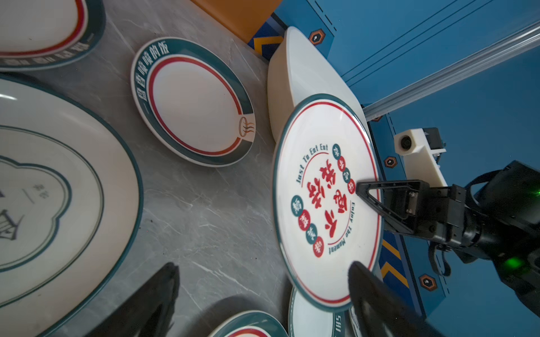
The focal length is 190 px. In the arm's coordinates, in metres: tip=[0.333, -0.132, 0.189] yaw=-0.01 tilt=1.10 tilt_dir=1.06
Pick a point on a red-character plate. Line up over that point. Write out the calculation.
Red-character plate: at (323, 156)
Where the gripper would land: (151, 267)
Gap right in the picture: about 0.106 m
Gap up in the picture: about 0.103 m
Picture right, in the arm's axes = (cos(yaw), sin(yaw)) = (cos(-0.01), sin(-0.01)) = (1.000, -0.010)
Picture up, in the arm's axes = (-sin(yaw), cos(yaw)) = (0.010, 1.000)
Move = gap right * picture right + gap up * picture up = 0.106 * (1.000, -0.010) + 0.103 * (0.010, 1.000) = (0.107, 0.102) m
Goal = tip + move = (0.333, -0.132) + (0.107, 0.102) = (0.440, -0.030) m
Distance to move = sqrt(0.107^2 + 0.102^2) = 0.148 m
Already lined up (within 0.02 m)? 0.148 >= 0.02, so no
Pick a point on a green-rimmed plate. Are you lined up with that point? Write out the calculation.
Green-rimmed plate: at (190, 95)
Where the gripper would land: (151, 267)
Gap right in the picture: about 0.006 m
Gap up in the picture: about 0.236 m
Picture right, in the arm's axes = (cos(yaw), sin(yaw)) = (cos(-0.01), sin(-0.01)) = (1.000, -0.010)
Picture up, in the arm's axes = (-sin(yaw), cos(yaw)) = (0.010, 1.000)
Move = gap right * picture right + gap up * picture up = 0.006 * (1.000, -0.010) + 0.236 * (0.010, 1.000) = (0.008, 0.236) m
Goal = tip + move = (0.333, -0.132) + (0.008, 0.236) = (0.341, 0.104) m
Distance to move = sqrt(0.008^2 + 0.236^2) = 0.236 m
Lined up (within 0.02 m)? 0.236 >= 0.02, so no
